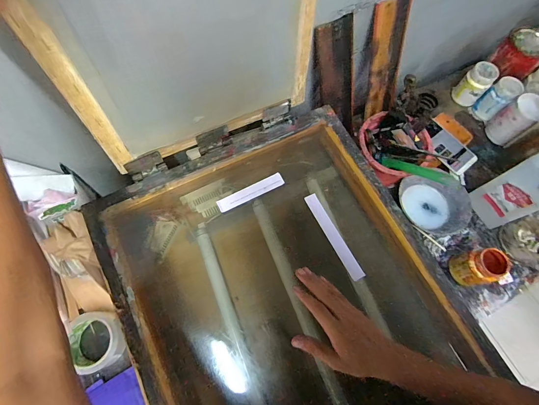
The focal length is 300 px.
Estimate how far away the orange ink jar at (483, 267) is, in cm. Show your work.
Edge pixels: (449, 272), (511, 262)
True size ≈ 12.7 cm
Size in pixels = √((511 - 449)² + (272 - 262)²) = 63 px
Distance = focal length × true size / size in pixels = 300 × 12.7 / 63 = 60.5 cm
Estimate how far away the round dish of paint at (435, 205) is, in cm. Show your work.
Edge pixels: (400, 205), (471, 205)
True size ≈ 16.2 cm
Size in pixels = 471 - 400 = 71 px
Distance = focal length × true size / size in pixels = 300 × 16.2 / 71 = 68.5 cm
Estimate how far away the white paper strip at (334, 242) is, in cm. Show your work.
Edge pixels: (307, 195), (360, 279)
True size ≈ 17.1 cm
Size in pixels = √((360 - 307)² + (279 - 195)²) = 99 px
Distance = focal length × true size / size in pixels = 300 × 17.1 / 99 = 51.8 cm
